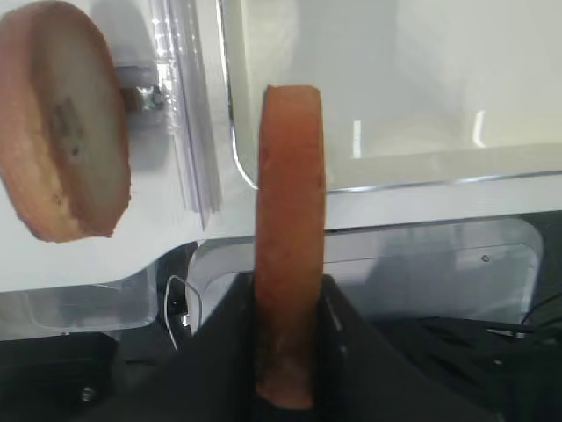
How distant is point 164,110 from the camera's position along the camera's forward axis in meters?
0.229

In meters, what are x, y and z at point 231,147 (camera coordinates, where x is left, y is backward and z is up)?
(0.028, -0.237, 0.024)

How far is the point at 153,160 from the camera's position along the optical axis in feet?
0.788

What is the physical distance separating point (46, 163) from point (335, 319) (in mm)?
103

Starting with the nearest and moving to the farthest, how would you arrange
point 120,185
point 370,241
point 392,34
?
point 120,185
point 392,34
point 370,241

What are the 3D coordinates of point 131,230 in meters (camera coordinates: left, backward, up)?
(0.090, -0.257, -0.023)

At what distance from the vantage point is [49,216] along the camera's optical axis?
0.145 m

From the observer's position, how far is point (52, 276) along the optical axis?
0.264 m

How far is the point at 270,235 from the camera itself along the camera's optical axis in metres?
0.096

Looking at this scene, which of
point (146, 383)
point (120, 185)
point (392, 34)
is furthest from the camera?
point (392, 34)

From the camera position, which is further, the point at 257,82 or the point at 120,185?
the point at 257,82

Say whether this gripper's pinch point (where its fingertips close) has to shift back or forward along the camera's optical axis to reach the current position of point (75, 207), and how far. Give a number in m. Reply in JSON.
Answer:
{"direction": "forward", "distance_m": 0.028}

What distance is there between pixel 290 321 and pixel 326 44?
16.7 centimetres

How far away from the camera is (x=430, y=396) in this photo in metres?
0.064

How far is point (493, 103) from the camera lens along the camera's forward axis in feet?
0.798

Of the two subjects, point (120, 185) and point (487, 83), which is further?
point (487, 83)

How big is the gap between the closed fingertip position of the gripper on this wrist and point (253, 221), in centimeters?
14.5

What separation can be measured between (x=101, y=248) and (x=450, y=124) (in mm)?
217

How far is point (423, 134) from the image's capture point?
24.8 cm

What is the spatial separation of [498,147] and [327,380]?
0.214 meters

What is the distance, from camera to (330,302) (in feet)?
0.319

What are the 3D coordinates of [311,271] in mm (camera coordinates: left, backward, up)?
(-7, -96, -18)

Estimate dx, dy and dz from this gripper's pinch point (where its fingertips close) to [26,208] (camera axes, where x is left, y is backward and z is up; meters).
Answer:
(0.084, -0.021, 0.022)

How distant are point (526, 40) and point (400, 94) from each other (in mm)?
70

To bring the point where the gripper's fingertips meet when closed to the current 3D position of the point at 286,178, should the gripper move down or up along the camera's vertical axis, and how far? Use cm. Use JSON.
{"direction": "up", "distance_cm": 3.1}

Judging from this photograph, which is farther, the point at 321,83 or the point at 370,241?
the point at 370,241

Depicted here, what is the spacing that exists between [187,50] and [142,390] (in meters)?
0.185
